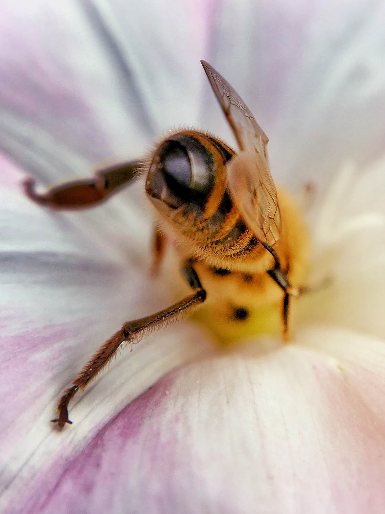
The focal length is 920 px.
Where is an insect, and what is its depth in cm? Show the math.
Location: (207, 230)
Edges: (68, 423), (235, 91)
Size in the image = sqrt((235 - 68)^2 + (423 - 91)^2) = 372 px
Real size: about 1.5 cm
Depth = focal length * real size / size in the image = 920 * 1.5 / 372 = 3.7 cm
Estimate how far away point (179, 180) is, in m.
0.034
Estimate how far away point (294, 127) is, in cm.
5.2
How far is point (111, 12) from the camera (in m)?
0.050
